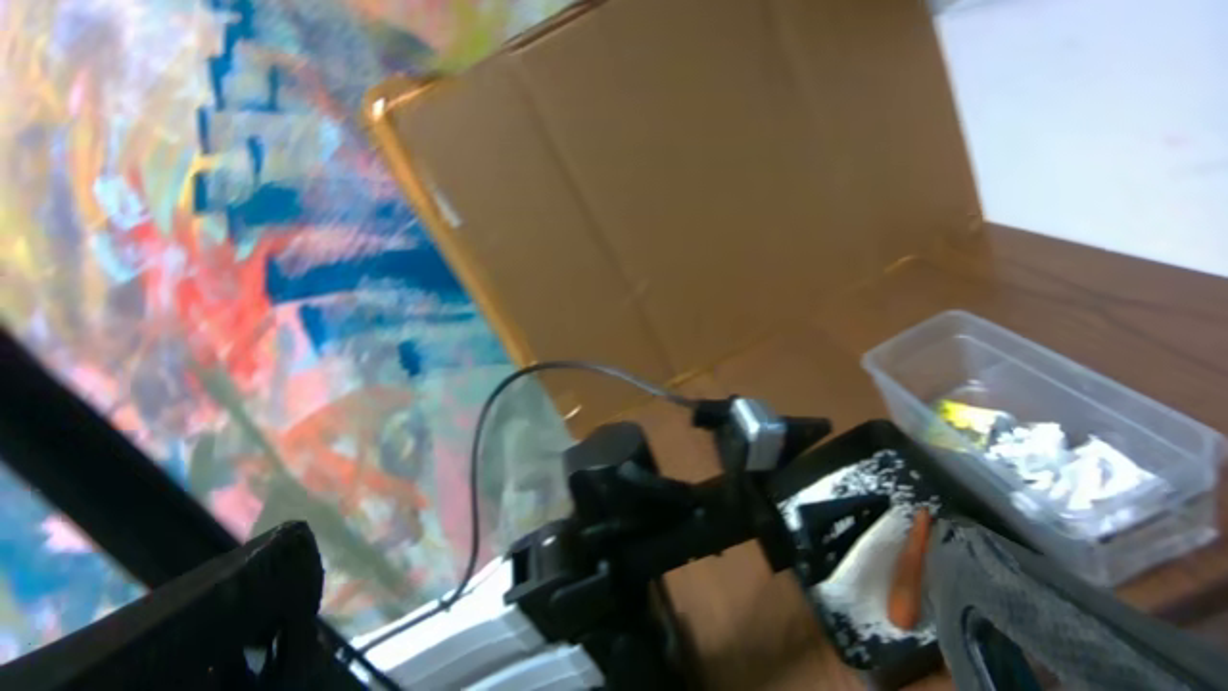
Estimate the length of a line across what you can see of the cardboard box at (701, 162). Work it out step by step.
Actual size ~ 82.9 cm
Endpoints: (453, 263), (942, 65)
Size in the image = sqrt((942 - 453)**2 + (263 - 65)**2) = 528 px
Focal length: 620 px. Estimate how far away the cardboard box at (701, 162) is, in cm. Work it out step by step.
Depth = focal length * actual size / size in the image = 620 * 82.9 / 528 = 97.3 cm
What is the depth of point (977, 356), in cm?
71.9
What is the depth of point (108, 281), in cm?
91.4
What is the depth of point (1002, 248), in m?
0.970
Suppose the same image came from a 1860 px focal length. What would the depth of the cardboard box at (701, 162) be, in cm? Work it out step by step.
Depth = focal length * actual size / size in the image = 1860 * 82.9 / 528 = 292.0 cm
